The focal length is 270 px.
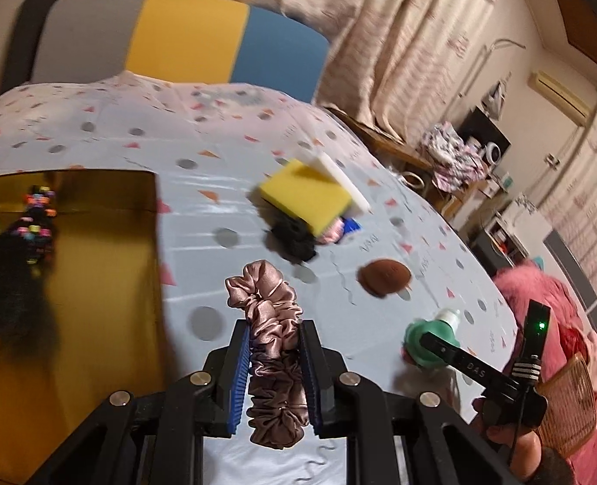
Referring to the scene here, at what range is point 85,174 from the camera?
199 millimetres

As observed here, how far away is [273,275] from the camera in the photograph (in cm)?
12.3

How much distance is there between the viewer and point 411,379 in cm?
25.4

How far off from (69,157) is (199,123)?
36.9 centimetres

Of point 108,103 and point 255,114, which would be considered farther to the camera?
point 255,114

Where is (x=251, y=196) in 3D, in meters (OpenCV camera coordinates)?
(-0.066, -0.066, 0.371)

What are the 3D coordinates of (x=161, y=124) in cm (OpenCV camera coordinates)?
(-28.4, -25.6, 47.2)

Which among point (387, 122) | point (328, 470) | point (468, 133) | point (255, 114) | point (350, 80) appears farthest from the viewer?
point (468, 133)

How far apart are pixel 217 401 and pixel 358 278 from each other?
30.2 centimetres

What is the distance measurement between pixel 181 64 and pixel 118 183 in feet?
2.459

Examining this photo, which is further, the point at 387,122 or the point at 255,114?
the point at 387,122

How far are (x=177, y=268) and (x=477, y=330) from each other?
50.0cm

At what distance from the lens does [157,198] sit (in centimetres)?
21.2

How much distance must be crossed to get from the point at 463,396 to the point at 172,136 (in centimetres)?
64.9

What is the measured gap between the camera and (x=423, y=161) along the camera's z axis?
125.0cm

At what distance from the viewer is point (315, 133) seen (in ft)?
2.086

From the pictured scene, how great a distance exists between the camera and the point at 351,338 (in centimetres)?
26.5

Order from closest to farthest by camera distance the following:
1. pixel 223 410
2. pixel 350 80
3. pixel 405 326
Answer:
pixel 223 410 < pixel 405 326 < pixel 350 80

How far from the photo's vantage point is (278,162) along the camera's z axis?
49.6cm

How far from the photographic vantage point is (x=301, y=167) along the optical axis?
1.165ft

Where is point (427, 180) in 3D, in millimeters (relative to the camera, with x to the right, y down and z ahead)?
(938, -455, 1738)

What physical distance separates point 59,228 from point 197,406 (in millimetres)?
261

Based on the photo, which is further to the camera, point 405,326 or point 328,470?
point 405,326
